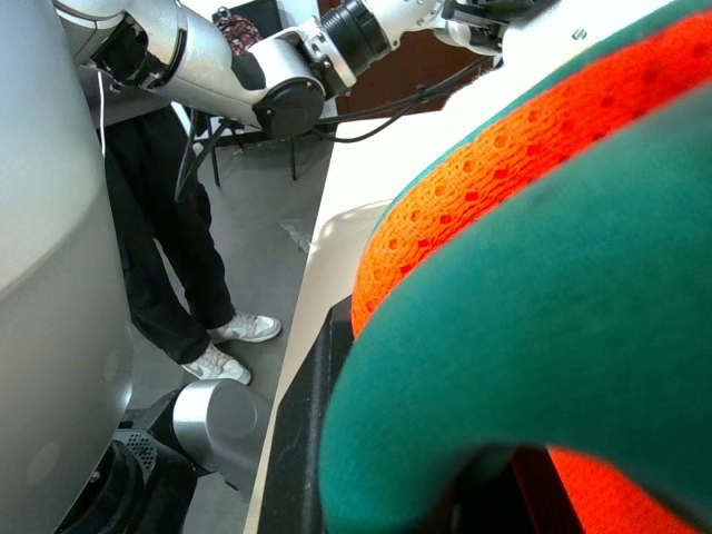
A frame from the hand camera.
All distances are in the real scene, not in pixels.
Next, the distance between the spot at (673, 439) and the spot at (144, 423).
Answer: 0.37 m.
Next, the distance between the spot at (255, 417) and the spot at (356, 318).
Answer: 0.38 m.
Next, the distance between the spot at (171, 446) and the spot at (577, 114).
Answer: 0.37 m.
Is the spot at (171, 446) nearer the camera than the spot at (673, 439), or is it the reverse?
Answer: The spot at (673, 439).
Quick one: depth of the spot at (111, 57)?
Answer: 0.28 m.
